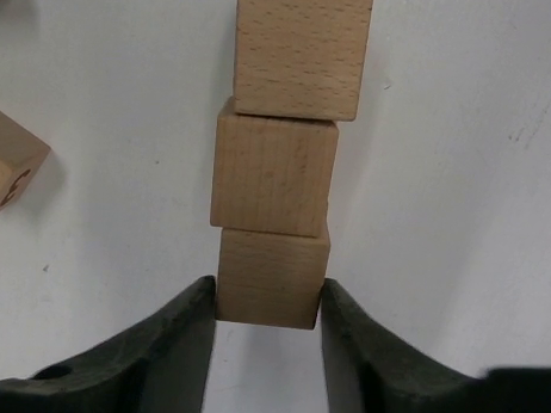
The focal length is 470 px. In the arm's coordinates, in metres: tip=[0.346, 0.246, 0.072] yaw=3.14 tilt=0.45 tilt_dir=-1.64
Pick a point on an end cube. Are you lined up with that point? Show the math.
End cube: pixel (270, 278)
Spot straight below the gripper: (267, 287)
Error right in the picture ~ 0.001 m
Error up in the picture ~ 0.012 m
Picture right, in the arm's axes = (cos(yaw), sin(yaw)) = (cos(3.14), sin(3.14)) = (-1.000, 0.002)
Picture up, in the arm's axes = (-sin(yaw), cos(yaw)) = (-0.002, -1.000)
Move = error right * picture right + error up * picture up = 0.001 * (-1.000, 0.002) + 0.012 * (-0.002, -1.000) = (-0.001, -0.012) m
New position = tip + move = (0.346, 0.246) + (-0.001, -0.012) = (0.345, 0.234) m
Length of the move = sqrt((-0.001)**2 + (-0.012)**2) = 0.012 m
Lined up (within 0.02 m)? 0.012 < 0.02, so yes
